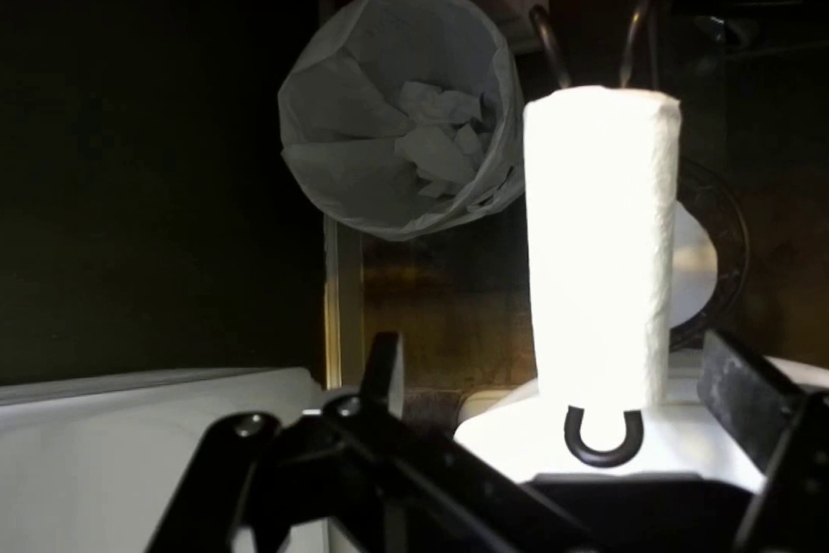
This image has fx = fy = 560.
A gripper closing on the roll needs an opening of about 6 cm.
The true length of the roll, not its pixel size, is 13 cm.
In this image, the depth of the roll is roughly 22 cm.
